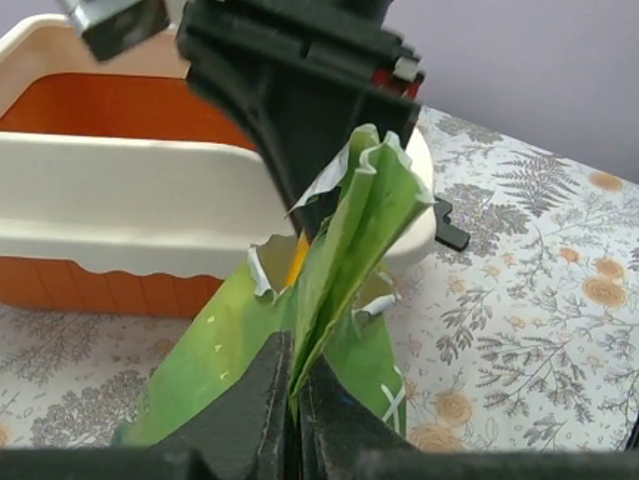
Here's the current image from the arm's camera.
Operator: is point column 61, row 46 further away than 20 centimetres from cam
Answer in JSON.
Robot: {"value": true}
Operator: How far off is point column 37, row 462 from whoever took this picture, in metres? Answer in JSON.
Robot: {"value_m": 0.031}
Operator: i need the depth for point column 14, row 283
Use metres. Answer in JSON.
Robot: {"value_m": 0.431}
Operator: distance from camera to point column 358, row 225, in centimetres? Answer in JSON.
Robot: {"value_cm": 11.4}
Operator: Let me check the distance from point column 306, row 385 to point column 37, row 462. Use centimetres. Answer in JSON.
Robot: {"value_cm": 7.4}
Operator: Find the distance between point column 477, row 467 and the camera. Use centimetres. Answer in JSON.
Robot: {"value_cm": 3.2}
